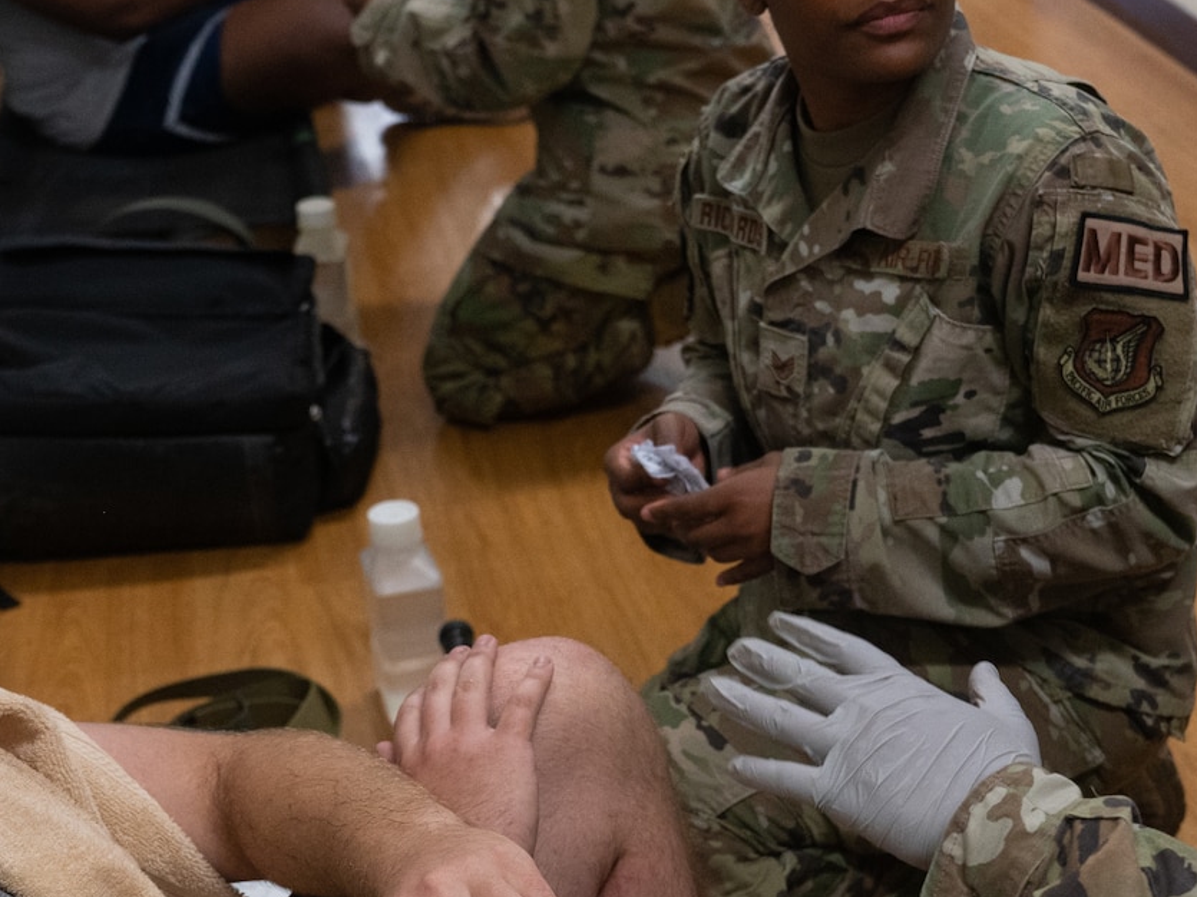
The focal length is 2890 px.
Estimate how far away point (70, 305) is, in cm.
300.9
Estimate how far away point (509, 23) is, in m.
3.05
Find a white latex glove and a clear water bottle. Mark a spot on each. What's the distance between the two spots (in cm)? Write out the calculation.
White latex glove: at (872, 735), depth ≈ 170.1 cm
Clear water bottle: at (402, 601), depth ≈ 266.3 cm
Offset in the image plane ≈ 38.7 cm
Depth offset = 266.3 − 170.1 = 96.2 cm
Total distance = √(offset in the image plane² + depth offset²) = √(38.7² + 96.2²) = 103.7 cm
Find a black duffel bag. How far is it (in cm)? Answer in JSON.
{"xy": [149, 400], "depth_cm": 286.5}
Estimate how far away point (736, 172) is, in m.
2.20
